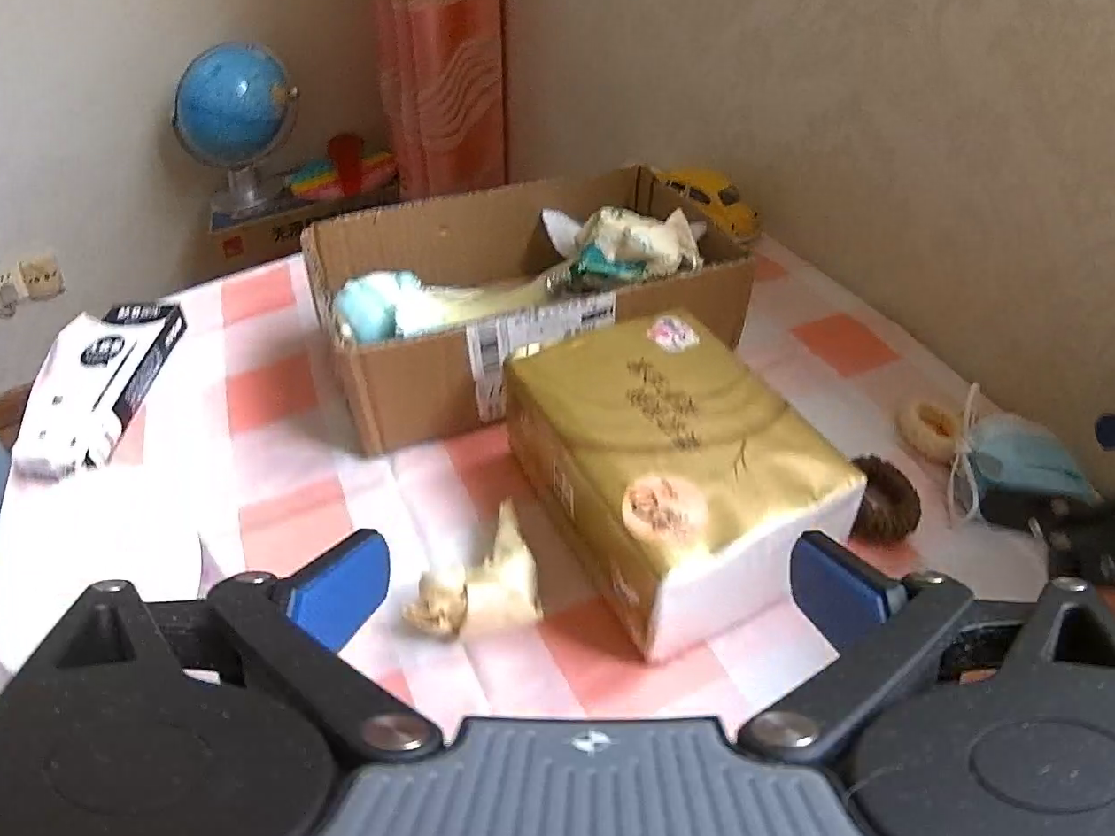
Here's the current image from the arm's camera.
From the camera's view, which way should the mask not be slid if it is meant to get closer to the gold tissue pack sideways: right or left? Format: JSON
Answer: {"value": "right"}
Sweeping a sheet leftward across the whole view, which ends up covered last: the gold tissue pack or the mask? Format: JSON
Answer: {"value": "the gold tissue pack"}
